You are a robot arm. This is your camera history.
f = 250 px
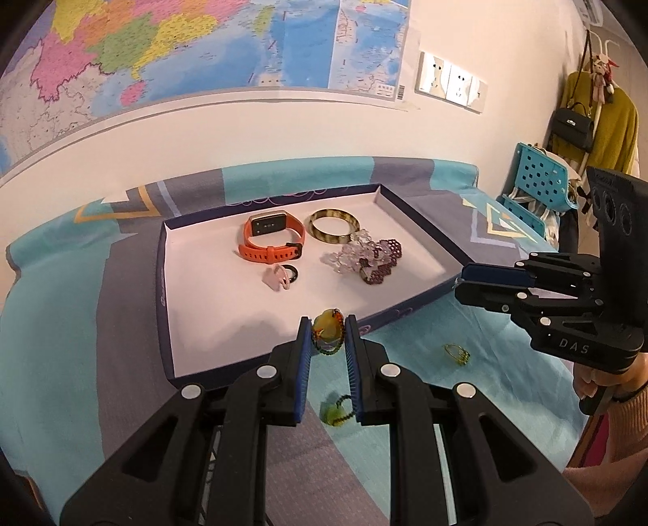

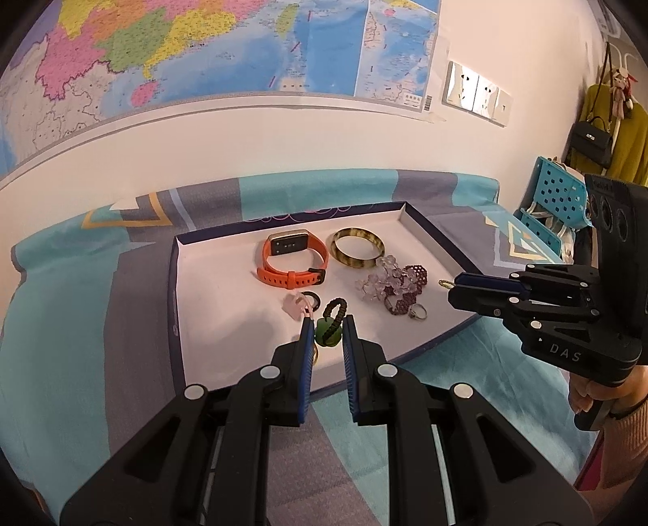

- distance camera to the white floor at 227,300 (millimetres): 210
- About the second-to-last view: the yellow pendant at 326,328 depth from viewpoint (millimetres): 120
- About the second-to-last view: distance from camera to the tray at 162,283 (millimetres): 180
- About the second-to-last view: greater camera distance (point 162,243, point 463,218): point 463,218
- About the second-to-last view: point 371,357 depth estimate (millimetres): 88
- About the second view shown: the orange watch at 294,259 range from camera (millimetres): 259
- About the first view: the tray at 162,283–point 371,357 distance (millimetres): 182
